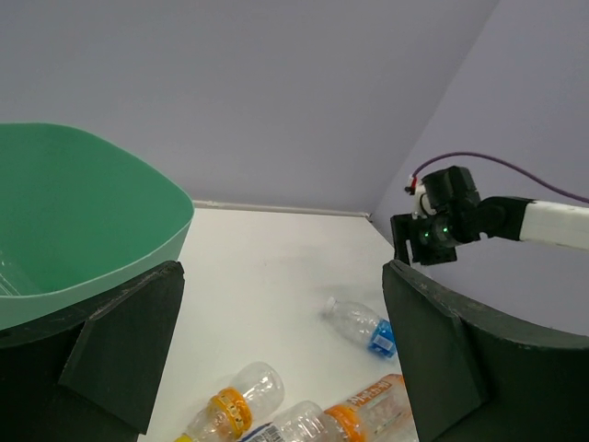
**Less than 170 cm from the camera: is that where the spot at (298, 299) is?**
Yes.

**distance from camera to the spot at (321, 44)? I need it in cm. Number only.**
75.6

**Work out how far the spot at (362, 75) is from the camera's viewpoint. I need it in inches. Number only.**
33.4

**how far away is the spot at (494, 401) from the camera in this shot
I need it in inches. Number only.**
2.7

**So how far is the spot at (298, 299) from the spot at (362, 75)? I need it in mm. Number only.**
542

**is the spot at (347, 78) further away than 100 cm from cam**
No.

